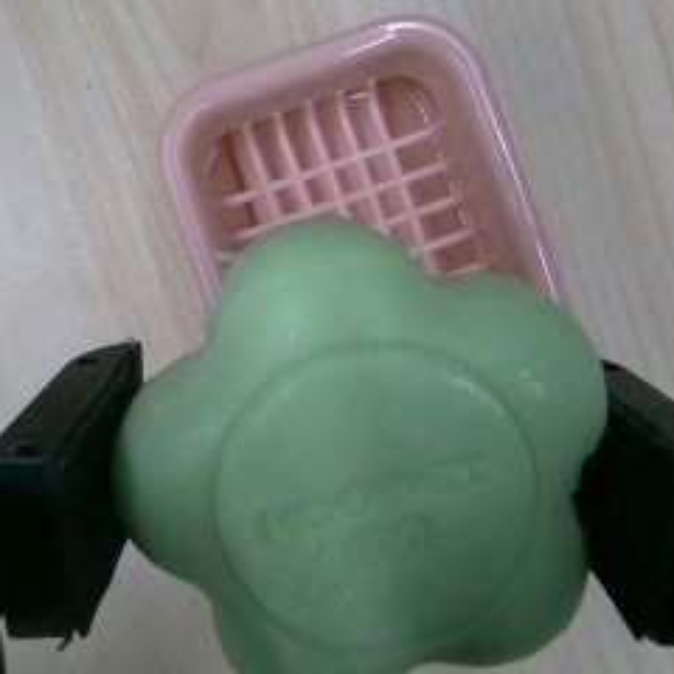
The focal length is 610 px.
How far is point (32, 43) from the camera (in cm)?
17.6
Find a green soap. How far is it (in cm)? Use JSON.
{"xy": [355, 447], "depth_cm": 6.8}
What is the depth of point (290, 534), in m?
0.070
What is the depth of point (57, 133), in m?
0.176
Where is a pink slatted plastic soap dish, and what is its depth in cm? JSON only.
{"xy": [349, 130], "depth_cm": 16.2}
